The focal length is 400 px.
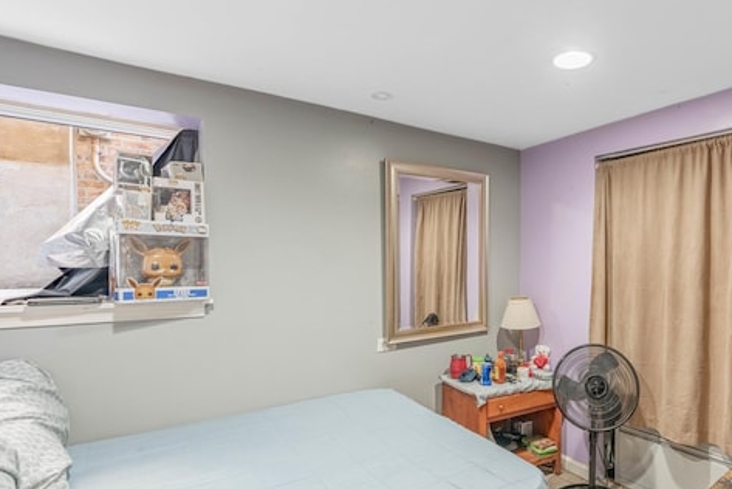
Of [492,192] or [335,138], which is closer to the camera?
[335,138]

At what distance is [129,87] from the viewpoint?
1930 mm

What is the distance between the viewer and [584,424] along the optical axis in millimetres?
2235

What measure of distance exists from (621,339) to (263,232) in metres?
2.29

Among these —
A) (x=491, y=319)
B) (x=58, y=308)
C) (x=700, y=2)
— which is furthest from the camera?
(x=491, y=319)

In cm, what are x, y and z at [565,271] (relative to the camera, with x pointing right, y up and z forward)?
(145, -20, 288)

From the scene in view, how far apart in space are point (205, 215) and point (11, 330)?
0.89 meters

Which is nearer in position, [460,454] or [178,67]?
[460,454]

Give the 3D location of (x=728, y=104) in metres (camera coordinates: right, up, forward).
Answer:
(1.87, 0.72, 2.08)

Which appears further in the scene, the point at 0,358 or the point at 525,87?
the point at 525,87

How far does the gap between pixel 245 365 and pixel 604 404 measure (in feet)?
6.65

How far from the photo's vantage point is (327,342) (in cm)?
238

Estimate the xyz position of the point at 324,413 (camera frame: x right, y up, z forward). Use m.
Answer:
(-0.22, -0.89, 2.07)

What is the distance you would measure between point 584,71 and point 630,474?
244 centimetres

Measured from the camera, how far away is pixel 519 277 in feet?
10.5

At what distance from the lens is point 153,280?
1913mm

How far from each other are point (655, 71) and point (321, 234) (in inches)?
72.7

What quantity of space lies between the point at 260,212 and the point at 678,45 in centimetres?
203

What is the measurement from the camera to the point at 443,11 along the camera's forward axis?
149 cm

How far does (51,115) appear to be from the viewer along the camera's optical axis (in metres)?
1.93

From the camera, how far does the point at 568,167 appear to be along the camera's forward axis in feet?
9.47

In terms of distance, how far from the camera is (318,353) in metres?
2.34

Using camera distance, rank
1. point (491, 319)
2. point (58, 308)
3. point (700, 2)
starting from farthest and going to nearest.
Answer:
1. point (491, 319)
2. point (58, 308)
3. point (700, 2)
